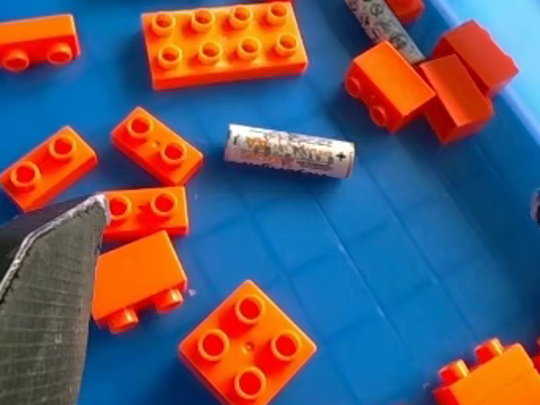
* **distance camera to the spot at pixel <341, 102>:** 9.4 in
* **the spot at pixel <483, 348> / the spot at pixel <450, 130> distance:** 3.1 in
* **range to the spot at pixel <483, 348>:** 7.9 in
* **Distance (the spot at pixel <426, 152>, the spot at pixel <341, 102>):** 1.5 in
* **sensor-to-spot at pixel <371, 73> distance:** 9.0 in
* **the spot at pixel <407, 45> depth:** 9.4 in
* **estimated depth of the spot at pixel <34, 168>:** 7.9 in
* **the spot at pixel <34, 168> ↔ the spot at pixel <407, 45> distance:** 5.6 in
